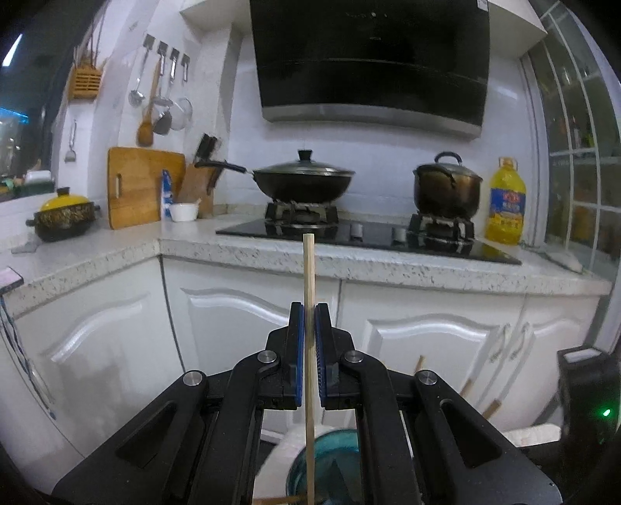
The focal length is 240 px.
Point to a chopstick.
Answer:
(309,295)

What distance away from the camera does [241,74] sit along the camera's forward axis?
2.923 ft

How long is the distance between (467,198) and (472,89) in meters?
0.486

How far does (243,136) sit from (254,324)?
85.1 centimetres

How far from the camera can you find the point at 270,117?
0.865 m

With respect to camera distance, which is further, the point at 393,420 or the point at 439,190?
the point at 439,190

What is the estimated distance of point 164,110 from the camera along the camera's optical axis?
689mm

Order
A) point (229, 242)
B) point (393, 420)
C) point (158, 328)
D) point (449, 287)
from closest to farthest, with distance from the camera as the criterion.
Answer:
point (393, 420), point (449, 287), point (229, 242), point (158, 328)

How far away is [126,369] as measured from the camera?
397 mm

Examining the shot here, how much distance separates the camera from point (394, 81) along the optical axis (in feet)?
2.129

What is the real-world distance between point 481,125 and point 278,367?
3.397 feet

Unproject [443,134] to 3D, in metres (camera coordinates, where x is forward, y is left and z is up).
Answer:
(0.794, -0.574, 0.503)

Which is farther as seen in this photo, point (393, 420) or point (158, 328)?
point (158, 328)

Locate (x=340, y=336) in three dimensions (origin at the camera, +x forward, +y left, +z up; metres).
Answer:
(0.096, -0.014, -0.035)

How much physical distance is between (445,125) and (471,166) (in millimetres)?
224

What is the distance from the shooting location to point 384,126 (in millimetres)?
846

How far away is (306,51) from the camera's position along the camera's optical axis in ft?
2.084

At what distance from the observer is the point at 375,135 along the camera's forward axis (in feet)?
2.838
